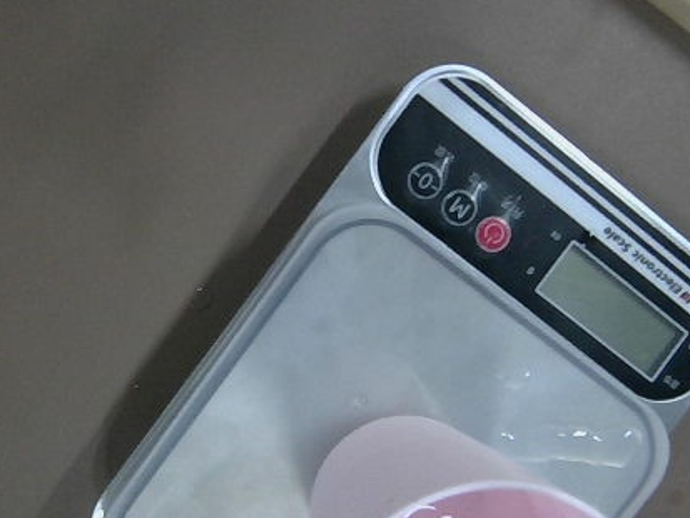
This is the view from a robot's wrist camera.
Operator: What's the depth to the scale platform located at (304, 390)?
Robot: 0.240 metres
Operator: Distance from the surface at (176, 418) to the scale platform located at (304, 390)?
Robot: 0.040 metres
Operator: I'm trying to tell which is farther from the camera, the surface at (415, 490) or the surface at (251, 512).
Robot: the surface at (251, 512)
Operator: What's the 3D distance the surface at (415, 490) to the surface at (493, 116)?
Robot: 0.133 metres
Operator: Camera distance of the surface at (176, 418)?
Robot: 0.235 metres
